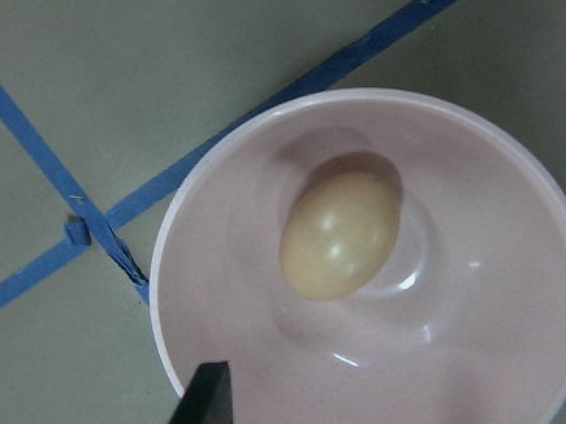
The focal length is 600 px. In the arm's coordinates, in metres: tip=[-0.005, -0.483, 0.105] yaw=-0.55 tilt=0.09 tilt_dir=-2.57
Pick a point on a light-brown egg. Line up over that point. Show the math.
Light-brown egg: pixel (340, 236)
Where the gripper would land: (389, 252)
Error right in the image ~ -0.020 m
Error up in the image ~ 0.016 m
Image right, in the arm's axes = (cos(yaw), sin(yaw)) = (cos(-0.55), sin(-0.55)) = (0.853, -0.523)
Image up, in the arm's axes = (-sin(yaw), cos(yaw)) = (0.523, 0.853)
Move = error right * image right + error up * image up = -0.020 * (0.853, -0.523) + 0.016 * (0.523, 0.853) = (-0.009, 0.024) m
Goal = tip + move = (-0.005, -0.483) + (-0.009, 0.024) = (-0.014, -0.459) m
Length of the move = sqrt((-0.009)**2 + 0.024**2) = 0.026 m
Lined up already (within 0.02 m)? 0.026 >= 0.02, so no
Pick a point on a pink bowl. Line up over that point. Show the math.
Pink bowl: pixel (505, 368)
Where the gripper would land: (389, 252)
Error right in the image ~ 0.043 m
Error up in the image ~ -0.036 m
Image right, in the arm's axes = (cos(yaw), sin(yaw)) = (cos(-0.55), sin(-0.55)) = (0.853, -0.523)
Image up, in the arm's axes = (-sin(yaw), cos(yaw)) = (0.523, 0.853)
Move = error right * image right + error up * image up = 0.043 * (0.853, -0.523) + (-0.036) * (0.523, 0.853) = (0.018, -0.053) m
Goal = tip + move = (-0.005, -0.483) + (0.018, -0.053) = (0.013, -0.536) m
Length of the move = sqrt(0.018**2 + (-0.053)**2) = 0.056 m
Lined up already (within 0.02 m)? 0.056 >= 0.02, so no
